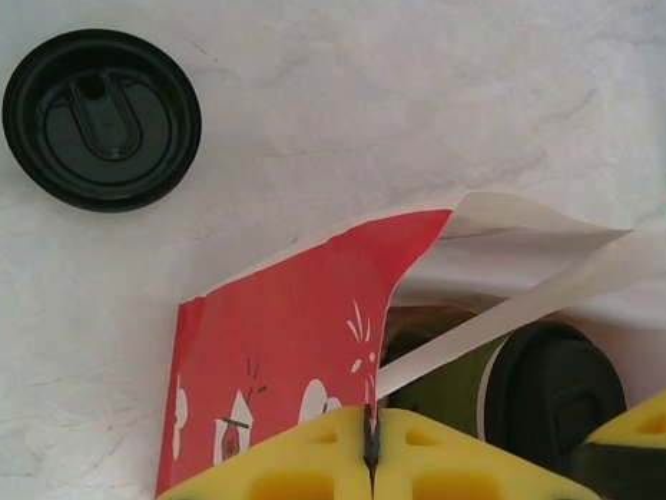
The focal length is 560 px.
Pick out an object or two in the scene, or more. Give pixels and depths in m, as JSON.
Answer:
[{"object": "takeout coffee", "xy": [550, 386], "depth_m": 0.244}, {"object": "table", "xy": [350, 56], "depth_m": 0.385}, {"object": "loose black lid", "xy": [102, 119], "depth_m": 0.297}]

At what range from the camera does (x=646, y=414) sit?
0.355 feet

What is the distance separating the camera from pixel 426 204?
0.396 meters

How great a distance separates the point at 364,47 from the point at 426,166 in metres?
0.095

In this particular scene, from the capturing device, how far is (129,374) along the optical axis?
0.306 m

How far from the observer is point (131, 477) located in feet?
0.985

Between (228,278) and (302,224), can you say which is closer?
(228,278)

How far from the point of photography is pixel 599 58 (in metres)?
0.496

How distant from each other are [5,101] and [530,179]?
1.171 feet

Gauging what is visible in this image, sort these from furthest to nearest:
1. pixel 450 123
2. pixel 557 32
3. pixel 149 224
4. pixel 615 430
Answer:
pixel 557 32 → pixel 450 123 → pixel 149 224 → pixel 615 430

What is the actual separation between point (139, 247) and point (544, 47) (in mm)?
369

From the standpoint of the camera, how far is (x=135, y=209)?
0.317 meters

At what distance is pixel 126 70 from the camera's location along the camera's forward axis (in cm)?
29.7

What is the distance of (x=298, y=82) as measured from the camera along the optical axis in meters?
0.367

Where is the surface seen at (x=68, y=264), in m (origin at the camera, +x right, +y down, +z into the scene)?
(-0.137, 0.007, 0.300)

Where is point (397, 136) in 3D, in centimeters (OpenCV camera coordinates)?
(4.6, -8.0, 39.4)

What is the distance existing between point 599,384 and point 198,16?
1.003ft

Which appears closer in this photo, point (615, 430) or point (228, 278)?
point (615, 430)
